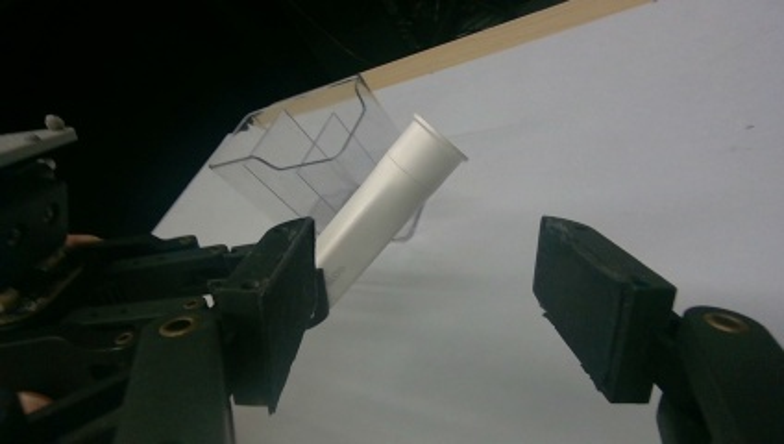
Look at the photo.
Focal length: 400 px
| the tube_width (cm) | 2.3 |
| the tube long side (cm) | 6.8 |
